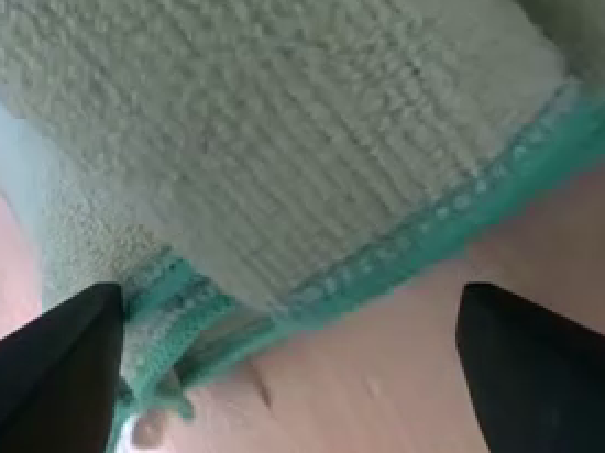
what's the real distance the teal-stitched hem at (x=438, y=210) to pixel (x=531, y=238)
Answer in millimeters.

The segment joining the teal-stitched hem at (x=438, y=210) and pixel (x=531, y=238) has a length of 27 mm.

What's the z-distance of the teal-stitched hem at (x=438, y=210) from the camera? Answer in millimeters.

From the lens, the teal-stitched hem at (x=438, y=210) is about 98 mm away.

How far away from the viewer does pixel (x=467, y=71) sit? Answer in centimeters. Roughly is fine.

Relative to the camera, pixel (x=467, y=71) sits at a depth of 9 cm.

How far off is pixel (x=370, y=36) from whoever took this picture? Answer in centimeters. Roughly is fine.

Measured from the camera, pixel (x=370, y=36) is 9 cm away.

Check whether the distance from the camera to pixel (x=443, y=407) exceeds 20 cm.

no

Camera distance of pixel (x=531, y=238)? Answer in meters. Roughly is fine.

The estimated depth of pixel (x=531, y=238) from the camera is 0.12 m.

